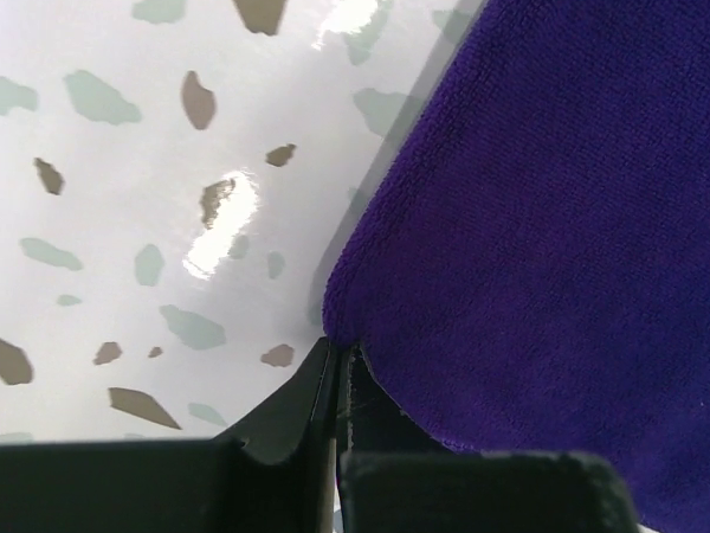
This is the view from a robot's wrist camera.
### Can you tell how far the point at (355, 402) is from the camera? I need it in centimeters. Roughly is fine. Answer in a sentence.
From the viewpoint of this photo, the point at (355, 402) is 9 centimeters away.

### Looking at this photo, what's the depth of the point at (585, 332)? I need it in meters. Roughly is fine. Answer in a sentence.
The point at (585, 332) is at a depth of 0.15 meters.

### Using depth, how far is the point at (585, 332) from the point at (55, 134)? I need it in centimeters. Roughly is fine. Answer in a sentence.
As the crow flies, the point at (585, 332) to the point at (55, 134) is 17 centimeters.

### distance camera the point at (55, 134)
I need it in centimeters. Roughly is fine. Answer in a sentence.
The point at (55, 134) is at a depth of 13 centimeters.

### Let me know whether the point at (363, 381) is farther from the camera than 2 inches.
Yep.

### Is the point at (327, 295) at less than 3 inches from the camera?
Nope.

